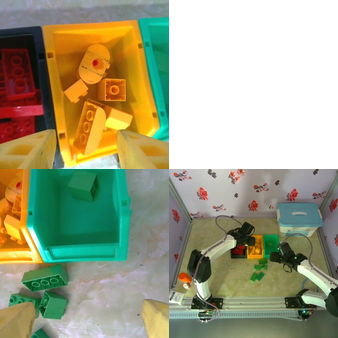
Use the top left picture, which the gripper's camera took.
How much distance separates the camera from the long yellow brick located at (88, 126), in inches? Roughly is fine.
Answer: ~7 in
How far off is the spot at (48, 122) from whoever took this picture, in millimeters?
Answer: ~145 mm
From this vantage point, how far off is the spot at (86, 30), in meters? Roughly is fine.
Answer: ~0.16 m
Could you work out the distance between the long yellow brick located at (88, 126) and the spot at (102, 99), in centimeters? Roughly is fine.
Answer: ~5 cm
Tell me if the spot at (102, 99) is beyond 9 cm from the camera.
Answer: yes
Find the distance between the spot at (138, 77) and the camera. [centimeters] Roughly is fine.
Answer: ~18 cm
